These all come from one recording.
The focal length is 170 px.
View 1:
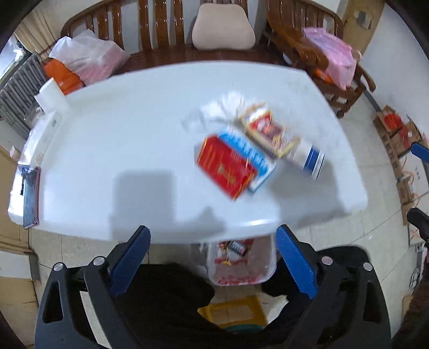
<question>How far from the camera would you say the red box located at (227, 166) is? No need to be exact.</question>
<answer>23 centimeters.</answer>
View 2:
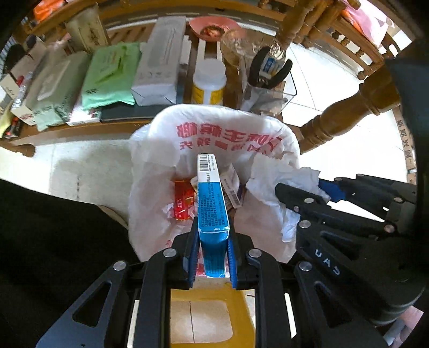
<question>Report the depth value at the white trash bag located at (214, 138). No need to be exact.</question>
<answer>28 centimeters.</answer>
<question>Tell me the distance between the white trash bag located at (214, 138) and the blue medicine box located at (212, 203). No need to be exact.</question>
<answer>20 centimeters.</answer>
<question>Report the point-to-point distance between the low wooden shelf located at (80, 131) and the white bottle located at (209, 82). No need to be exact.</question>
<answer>27 centimeters.</answer>
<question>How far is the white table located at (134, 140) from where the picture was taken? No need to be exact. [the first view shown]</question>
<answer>29 centimeters.</answer>
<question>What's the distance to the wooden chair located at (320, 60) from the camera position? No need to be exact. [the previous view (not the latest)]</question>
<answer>54 centimeters.</answer>
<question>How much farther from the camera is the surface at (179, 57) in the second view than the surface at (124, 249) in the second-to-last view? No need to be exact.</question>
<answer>13 centimeters.</answer>
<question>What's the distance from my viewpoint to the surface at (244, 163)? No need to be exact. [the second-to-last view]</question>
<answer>22 centimeters.</answer>
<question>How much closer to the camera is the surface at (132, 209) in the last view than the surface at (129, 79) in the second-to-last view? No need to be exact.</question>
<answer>20 centimeters.</answer>
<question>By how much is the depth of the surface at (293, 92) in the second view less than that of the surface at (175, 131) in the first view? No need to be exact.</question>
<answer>10 centimeters.</answer>
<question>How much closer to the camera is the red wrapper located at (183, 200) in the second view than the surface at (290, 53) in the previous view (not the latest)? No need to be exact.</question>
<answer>31 centimeters.</answer>
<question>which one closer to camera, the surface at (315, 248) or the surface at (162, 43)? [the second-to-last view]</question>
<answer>The surface at (315, 248).</answer>
